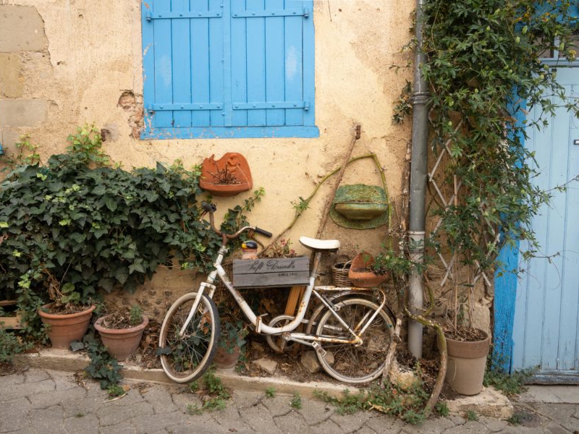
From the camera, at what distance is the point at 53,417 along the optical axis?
313 cm

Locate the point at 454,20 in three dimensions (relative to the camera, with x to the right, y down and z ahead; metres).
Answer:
(1.22, -1.46, 3.49)

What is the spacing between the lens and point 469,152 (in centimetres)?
364

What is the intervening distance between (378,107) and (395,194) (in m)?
0.74

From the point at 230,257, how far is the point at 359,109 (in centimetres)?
167

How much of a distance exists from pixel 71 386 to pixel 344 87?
10.5 feet

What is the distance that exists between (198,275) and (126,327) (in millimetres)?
718

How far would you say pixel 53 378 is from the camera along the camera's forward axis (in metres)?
3.60

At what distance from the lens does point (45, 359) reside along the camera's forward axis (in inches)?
146

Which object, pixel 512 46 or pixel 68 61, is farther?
pixel 68 61

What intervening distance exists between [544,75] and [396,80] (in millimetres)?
1110

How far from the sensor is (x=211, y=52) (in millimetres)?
3954

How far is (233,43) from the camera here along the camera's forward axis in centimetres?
394

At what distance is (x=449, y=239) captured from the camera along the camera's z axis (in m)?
3.71

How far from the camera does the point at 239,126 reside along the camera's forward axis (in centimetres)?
399

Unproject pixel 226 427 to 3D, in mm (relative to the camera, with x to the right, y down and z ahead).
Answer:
(-423, 1426, 3168)

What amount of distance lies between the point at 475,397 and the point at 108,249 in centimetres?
311

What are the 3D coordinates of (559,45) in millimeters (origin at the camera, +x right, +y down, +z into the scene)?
(1958, -1245, 3420)

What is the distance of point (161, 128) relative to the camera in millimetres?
4031
